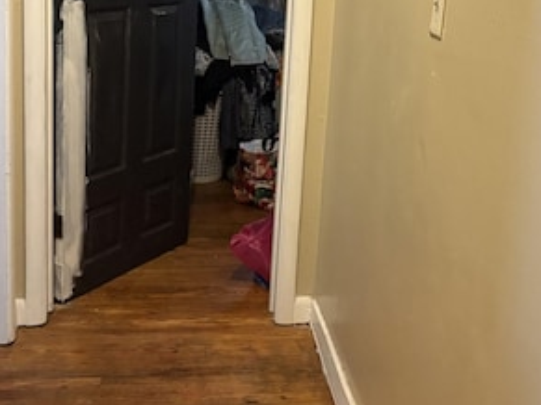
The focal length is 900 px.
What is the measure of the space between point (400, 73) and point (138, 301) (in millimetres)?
1461

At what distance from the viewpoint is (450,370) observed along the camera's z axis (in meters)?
1.50

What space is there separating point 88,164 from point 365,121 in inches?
43.0

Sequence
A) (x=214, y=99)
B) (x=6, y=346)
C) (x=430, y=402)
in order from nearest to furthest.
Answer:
(x=430, y=402) < (x=6, y=346) < (x=214, y=99)

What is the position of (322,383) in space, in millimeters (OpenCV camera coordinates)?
(147, 495, 2530)

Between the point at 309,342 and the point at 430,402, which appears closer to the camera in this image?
the point at 430,402

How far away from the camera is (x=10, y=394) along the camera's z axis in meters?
2.44

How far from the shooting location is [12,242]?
8.66 feet

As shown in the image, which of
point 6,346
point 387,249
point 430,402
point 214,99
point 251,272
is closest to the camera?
point 430,402

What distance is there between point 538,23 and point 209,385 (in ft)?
5.35

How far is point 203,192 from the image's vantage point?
4.09m

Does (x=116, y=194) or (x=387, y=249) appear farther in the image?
(x=116, y=194)

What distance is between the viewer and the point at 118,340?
2726mm

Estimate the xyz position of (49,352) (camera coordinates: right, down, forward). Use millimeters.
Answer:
(-617, 415, 2656)

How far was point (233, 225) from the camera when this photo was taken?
3.68 metres

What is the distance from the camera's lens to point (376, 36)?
2.04m

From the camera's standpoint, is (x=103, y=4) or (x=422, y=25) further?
(x=103, y=4)

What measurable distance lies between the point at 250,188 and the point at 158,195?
0.71 meters

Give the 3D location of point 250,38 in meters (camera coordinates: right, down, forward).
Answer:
(-0.09, -0.75, 4.08)

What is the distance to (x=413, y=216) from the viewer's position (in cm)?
173

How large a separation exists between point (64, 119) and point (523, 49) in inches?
73.0

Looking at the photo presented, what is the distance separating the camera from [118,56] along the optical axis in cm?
291

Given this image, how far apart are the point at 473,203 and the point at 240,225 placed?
2353mm
